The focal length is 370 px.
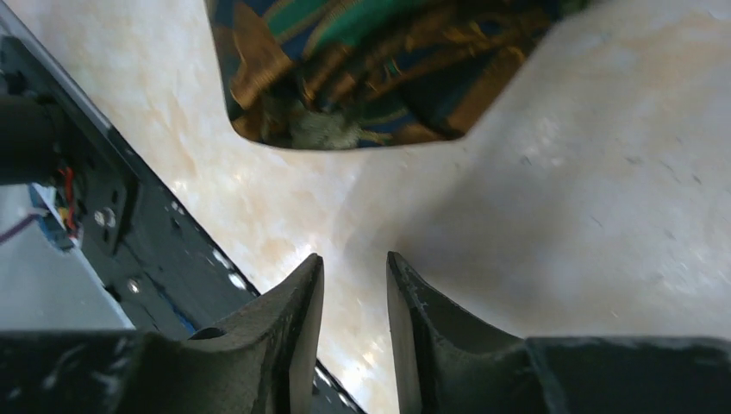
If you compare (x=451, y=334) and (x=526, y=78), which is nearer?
(x=451, y=334)

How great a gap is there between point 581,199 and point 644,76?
0.037 metres

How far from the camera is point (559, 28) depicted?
0.351 ft

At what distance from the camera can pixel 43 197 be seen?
31.8 cm

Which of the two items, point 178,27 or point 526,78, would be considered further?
point 178,27

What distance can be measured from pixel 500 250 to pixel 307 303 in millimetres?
69

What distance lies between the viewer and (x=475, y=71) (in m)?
0.118

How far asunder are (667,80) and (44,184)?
0.355 m

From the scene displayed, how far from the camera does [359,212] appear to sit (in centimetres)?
15.6

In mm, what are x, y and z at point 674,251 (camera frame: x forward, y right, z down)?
(103, 86, 12)

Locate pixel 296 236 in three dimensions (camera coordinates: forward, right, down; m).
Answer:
(0.177, -0.033, 0.013)

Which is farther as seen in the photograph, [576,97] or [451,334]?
[576,97]

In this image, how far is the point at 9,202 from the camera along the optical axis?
351mm

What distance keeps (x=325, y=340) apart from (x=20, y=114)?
0.833ft

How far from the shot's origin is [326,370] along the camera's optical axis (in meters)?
0.183

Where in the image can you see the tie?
(379,69)

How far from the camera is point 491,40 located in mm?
101

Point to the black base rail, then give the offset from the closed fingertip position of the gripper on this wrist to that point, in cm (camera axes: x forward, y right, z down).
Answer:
(129,224), offset (10.2, -15.6, -1.0)

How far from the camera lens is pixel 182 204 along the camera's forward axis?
8.73 inches
